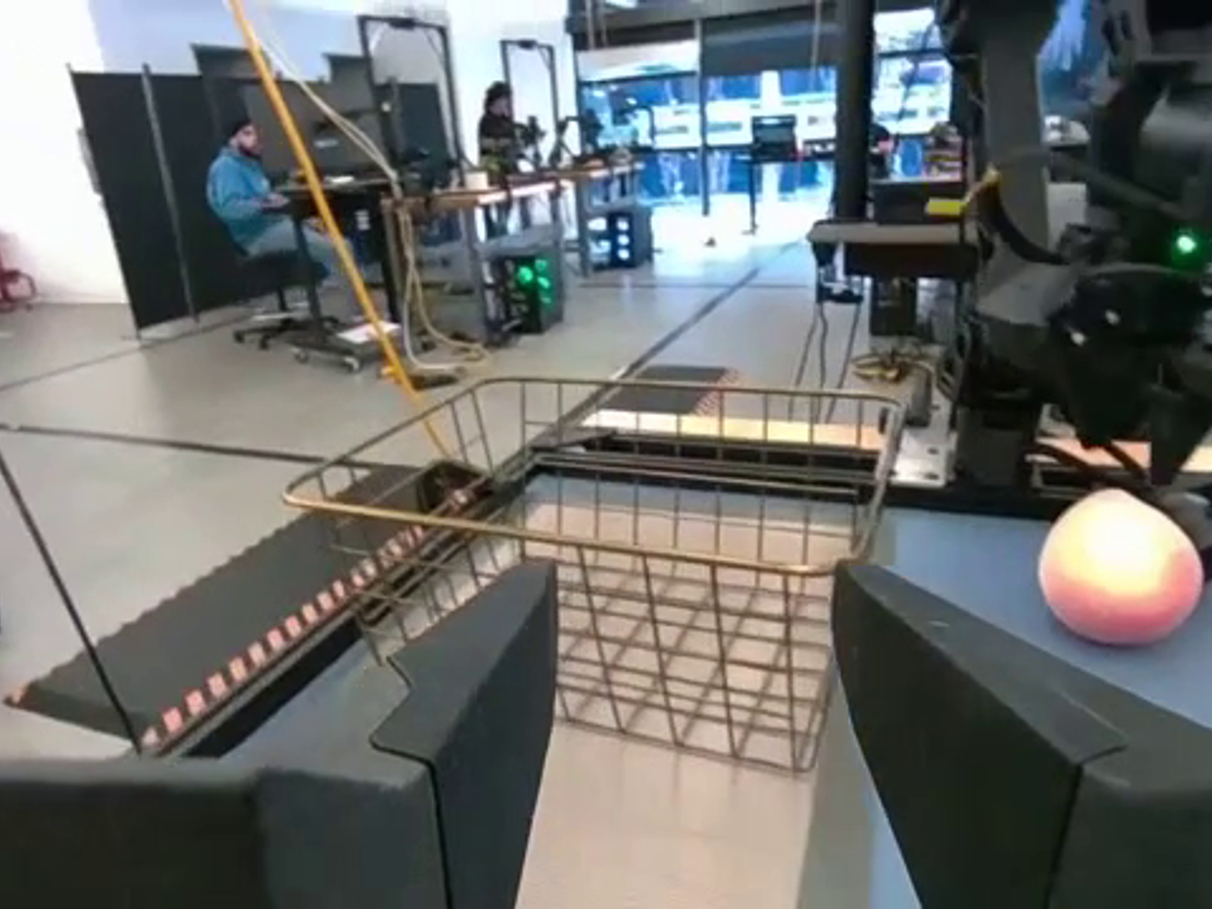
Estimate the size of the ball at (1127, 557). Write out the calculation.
Actual span ≈ 7.6 cm
Edge pixels: (1088, 636), (1153, 508)
Apparent span = √((1153 − 1088)² + (636 − 508)²) = 144 px
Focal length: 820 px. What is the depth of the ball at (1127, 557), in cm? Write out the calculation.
Distance from the camera = focal length × actual span ÷ apparent span = 820 × 7.6 ÷ 144 = 43.3 cm
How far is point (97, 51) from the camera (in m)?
5.108
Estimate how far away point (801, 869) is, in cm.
32.5
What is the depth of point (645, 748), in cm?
39.6
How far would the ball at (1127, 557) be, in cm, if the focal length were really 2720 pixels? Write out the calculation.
Distance from the camera = focal length × actual span ÷ apparent span = 2720 × 7.6 ÷ 144 = 143.6 cm
